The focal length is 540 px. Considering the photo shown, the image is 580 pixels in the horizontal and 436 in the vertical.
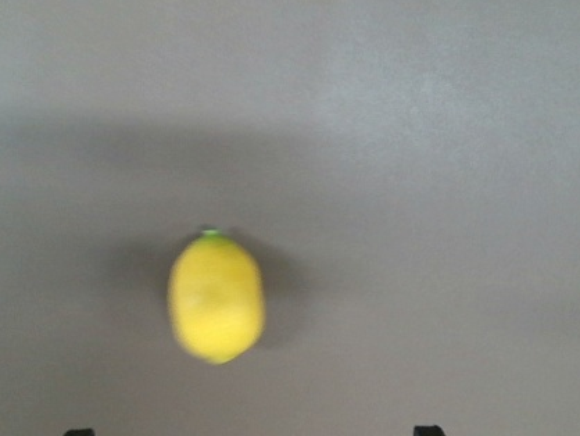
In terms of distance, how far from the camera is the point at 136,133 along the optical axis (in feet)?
1.267

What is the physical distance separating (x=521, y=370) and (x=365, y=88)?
0.804 ft

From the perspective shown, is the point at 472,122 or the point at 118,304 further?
the point at 118,304

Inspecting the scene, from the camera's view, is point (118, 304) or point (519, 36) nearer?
point (519, 36)

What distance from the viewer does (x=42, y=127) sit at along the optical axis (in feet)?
1.270

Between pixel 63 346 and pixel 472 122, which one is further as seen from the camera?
pixel 63 346

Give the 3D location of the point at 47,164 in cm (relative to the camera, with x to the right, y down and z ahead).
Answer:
(-17.6, -3.9, 39.2)

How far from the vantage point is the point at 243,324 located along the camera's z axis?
357mm

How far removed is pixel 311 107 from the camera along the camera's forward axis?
380mm

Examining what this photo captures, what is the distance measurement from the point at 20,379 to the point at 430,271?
0.333 m

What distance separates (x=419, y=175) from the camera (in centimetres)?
38.6

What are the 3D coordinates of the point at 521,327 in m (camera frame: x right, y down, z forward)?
(0.176, 0.083, 0.403)

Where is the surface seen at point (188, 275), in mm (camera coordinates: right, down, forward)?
(-68, 39, 358)

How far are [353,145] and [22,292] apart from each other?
0.273 metres

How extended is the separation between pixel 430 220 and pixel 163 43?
0.743 feet

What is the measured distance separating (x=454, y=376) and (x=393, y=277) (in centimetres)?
9.5

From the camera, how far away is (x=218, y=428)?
1.392ft

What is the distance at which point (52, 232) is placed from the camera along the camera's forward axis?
400 mm

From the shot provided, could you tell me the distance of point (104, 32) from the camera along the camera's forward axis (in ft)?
1.230

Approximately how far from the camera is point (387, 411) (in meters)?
0.418

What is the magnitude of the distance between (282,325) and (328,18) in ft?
0.732
